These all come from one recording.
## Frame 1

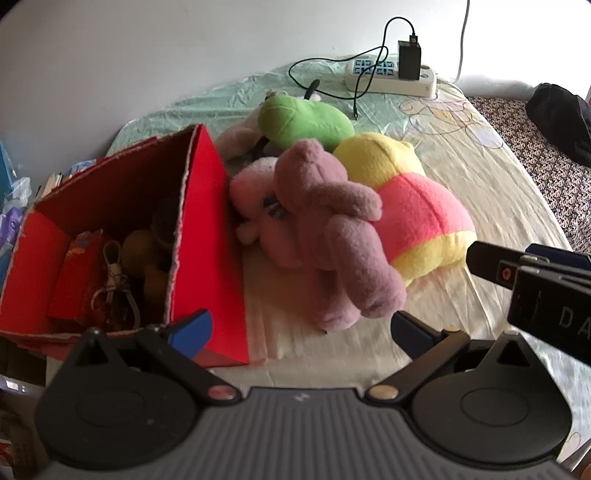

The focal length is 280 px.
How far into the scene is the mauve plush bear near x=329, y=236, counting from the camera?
199 millimetres.

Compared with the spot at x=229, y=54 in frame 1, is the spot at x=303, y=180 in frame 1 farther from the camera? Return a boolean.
False

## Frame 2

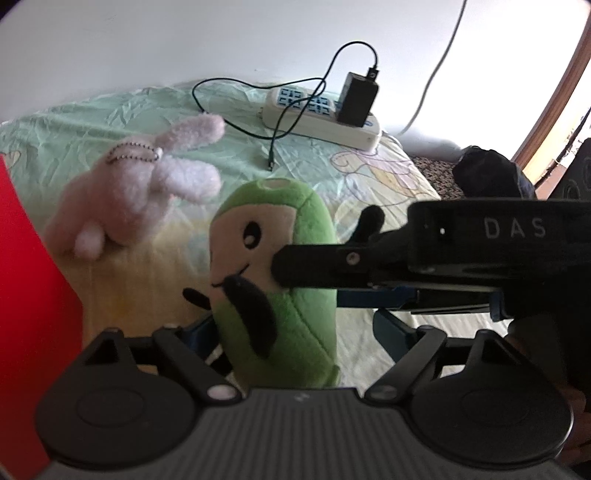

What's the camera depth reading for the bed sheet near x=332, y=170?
313 millimetres.

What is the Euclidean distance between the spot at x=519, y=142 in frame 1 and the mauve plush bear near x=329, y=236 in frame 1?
722 millimetres.

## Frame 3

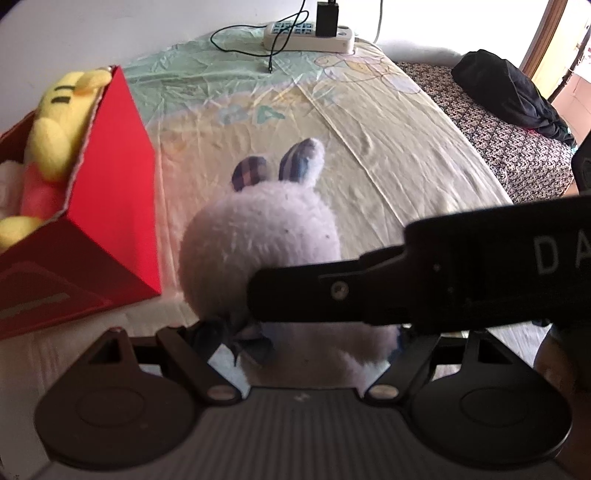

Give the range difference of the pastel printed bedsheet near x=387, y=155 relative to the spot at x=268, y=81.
-63 millimetres.

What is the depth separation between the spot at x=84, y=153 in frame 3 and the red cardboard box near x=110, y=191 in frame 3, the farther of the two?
36 millimetres.

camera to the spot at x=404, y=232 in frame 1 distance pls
223 millimetres.

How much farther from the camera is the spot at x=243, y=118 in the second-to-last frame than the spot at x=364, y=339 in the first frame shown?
93 millimetres.

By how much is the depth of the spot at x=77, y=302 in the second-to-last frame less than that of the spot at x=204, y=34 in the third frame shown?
317 millimetres.

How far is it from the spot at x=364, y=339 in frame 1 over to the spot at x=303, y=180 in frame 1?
155 millimetres.

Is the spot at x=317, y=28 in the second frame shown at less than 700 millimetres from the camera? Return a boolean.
True

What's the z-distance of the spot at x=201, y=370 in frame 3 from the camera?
68 millimetres.

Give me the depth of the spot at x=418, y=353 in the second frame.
76 millimetres.

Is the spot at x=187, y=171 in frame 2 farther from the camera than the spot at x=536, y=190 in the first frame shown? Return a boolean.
False

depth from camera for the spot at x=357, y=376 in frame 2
171 millimetres.

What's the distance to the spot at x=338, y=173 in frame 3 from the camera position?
275 millimetres.

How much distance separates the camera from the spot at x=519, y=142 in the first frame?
544 millimetres.

